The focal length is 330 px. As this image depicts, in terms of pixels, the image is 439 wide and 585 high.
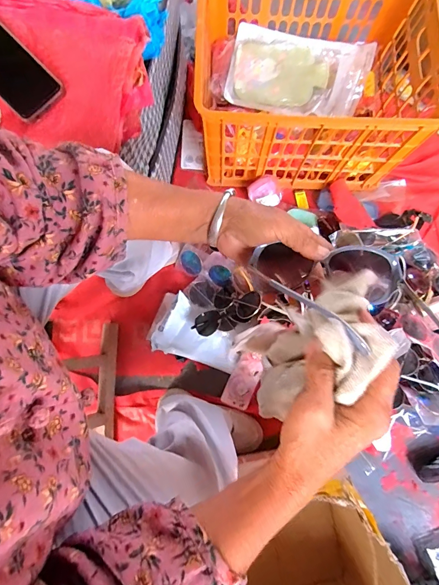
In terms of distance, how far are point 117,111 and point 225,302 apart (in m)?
0.407

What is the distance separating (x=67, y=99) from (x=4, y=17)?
15.1 centimetres

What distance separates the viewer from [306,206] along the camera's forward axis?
0.819m

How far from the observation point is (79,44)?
45.2 centimetres

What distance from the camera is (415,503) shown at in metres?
0.721

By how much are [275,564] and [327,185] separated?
34.46 inches

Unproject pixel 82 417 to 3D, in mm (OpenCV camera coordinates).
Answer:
(-127, 114, 318)

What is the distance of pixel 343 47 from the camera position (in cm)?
77.9

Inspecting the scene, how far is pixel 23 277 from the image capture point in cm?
32.0

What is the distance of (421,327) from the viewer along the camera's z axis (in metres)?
0.723

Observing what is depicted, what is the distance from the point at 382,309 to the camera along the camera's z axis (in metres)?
0.678

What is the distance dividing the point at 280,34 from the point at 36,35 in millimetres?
607

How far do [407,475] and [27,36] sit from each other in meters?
1.056

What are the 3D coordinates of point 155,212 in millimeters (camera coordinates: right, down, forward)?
(-61, -78, 310)

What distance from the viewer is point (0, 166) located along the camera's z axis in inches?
9.38

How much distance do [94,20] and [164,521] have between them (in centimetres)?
61.1

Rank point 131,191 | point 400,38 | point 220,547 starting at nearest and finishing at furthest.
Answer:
point 220,547, point 131,191, point 400,38

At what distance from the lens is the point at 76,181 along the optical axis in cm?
29.0

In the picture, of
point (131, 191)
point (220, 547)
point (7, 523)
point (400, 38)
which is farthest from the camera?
point (400, 38)

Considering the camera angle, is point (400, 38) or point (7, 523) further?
point (400, 38)

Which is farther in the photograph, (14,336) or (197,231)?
(197,231)

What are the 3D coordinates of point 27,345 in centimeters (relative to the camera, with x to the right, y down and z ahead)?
(-15.2, 4.1, 26.9)

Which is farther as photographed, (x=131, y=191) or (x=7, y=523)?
(x=131, y=191)
